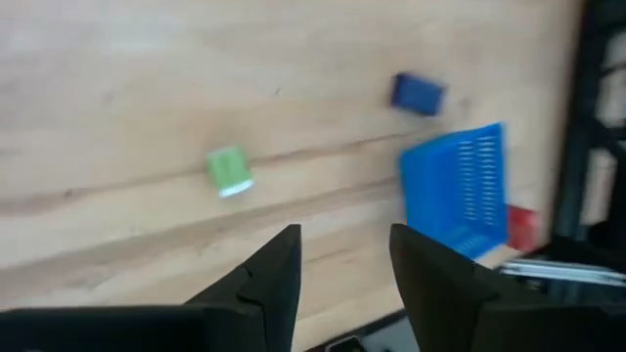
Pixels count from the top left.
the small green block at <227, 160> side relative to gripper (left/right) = Left
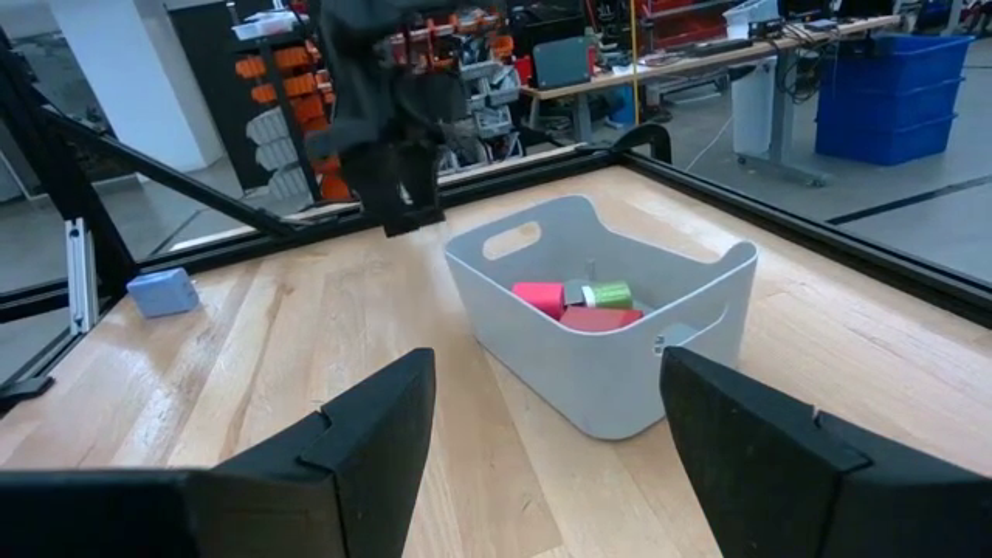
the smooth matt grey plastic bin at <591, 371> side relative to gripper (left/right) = Right
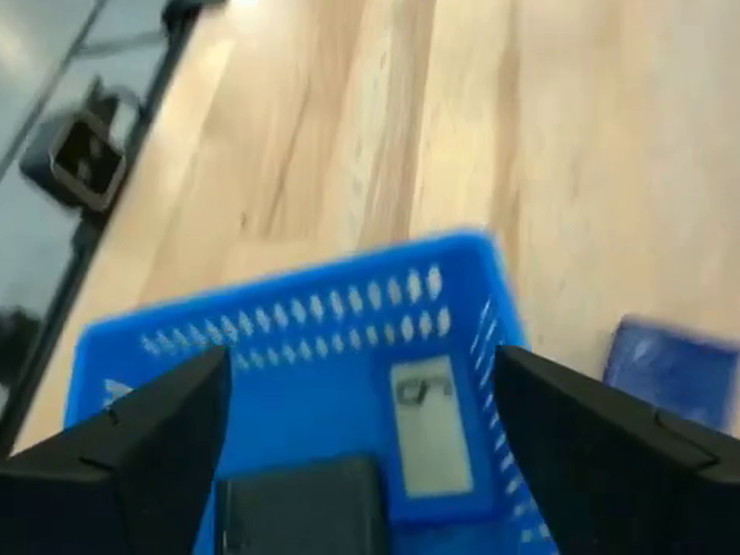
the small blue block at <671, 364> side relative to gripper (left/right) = Right
